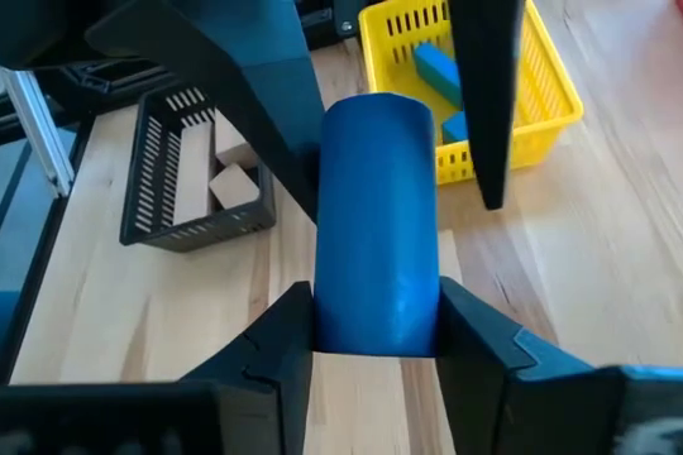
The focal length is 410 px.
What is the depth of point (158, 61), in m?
0.10
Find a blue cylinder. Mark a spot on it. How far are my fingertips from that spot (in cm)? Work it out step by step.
Where the fingertips would meet: at (369, 298), depth ≈ 10.9 cm
Blue cylinder: at (376, 247), depth ≈ 9.1 cm
Forward = object depth − fingertip depth = 9.1 − 10.9 = -1.8 cm
Right of the fingertips ≈ 0.0 cm
Down from the fingertips ≈ -1.4 cm
Straight-line distance = √(forward² + right² + down²) = √((-1.8)² + 0.0² + (-1.4)²) = 2.3 cm
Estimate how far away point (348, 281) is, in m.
0.09
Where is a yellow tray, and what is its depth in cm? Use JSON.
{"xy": [547, 103], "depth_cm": 25.9}
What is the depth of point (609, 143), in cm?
27.0
